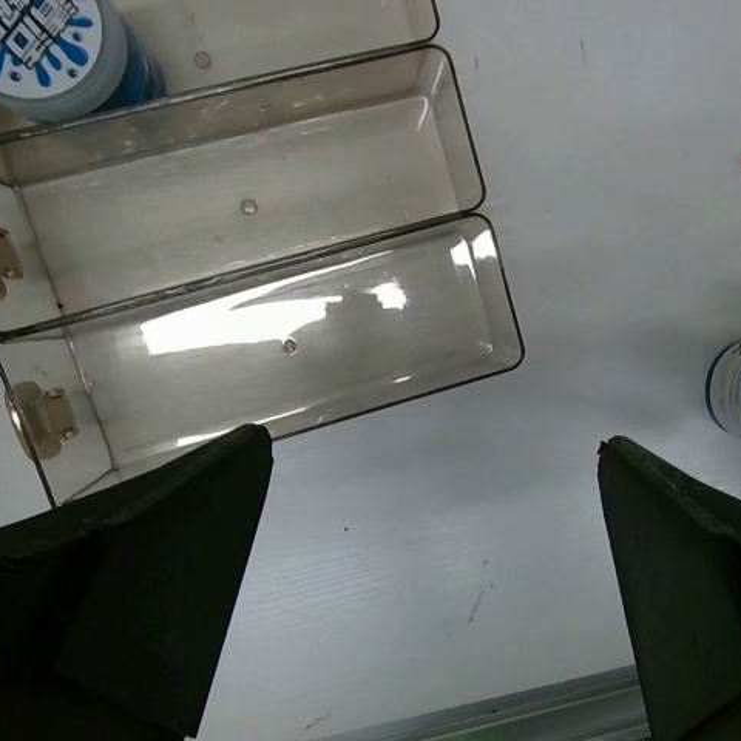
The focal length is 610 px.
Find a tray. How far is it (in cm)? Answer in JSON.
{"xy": [292, 348], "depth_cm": 33.4}
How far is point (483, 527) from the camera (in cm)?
36.3
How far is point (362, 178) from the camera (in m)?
0.331
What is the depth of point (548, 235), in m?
0.352
